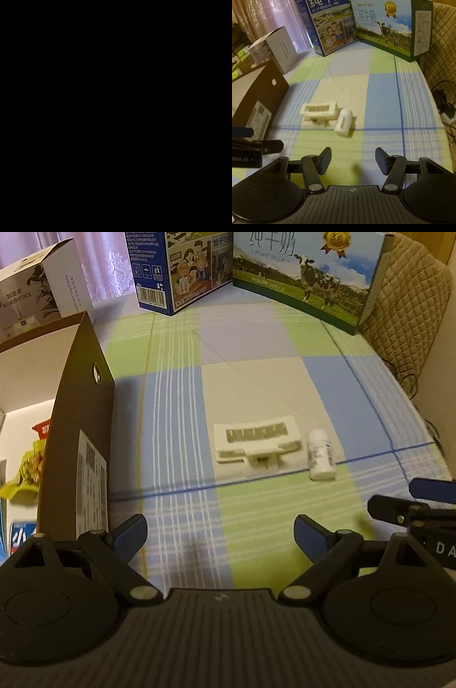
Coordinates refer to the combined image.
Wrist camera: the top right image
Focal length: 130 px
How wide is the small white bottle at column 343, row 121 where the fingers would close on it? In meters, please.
Something like 0.027 meters.
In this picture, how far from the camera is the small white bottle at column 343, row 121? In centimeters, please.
The depth is 23.9 centimeters.
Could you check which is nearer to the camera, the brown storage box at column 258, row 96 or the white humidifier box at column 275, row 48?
The brown storage box is nearer.
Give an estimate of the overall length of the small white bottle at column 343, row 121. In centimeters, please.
I'd put the small white bottle at column 343, row 121 at 5.3 centimeters.
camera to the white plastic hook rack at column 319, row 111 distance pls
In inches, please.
It's roughly 10.8 inches from the lens.
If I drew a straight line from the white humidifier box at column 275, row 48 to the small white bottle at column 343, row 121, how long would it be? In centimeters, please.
About 41.3 centimeters.
